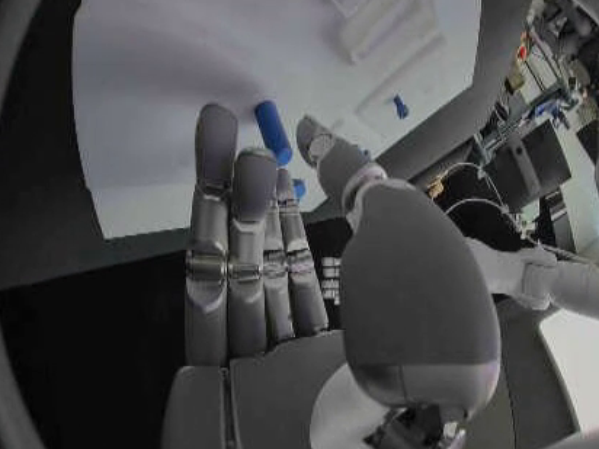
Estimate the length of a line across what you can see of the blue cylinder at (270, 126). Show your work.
Real size ≈ 4.2 cm
Opposite edges: (262, 102), (284, 165)
Size in pixels = √((284 − 262)² + (165 − 102)²) = 67 px
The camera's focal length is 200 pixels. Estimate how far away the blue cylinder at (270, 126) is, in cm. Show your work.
Depth = focal length × real size / size in pixels = 200 × 4.2 / 67 = 12.5 cm
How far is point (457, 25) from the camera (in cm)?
12.9
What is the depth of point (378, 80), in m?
0.17
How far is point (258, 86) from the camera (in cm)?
11.8
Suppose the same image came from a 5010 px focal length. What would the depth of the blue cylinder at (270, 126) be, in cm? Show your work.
Depth = focal length × real size / size in pixels = 5010 × 4.2 / 67 = 314.1 cm
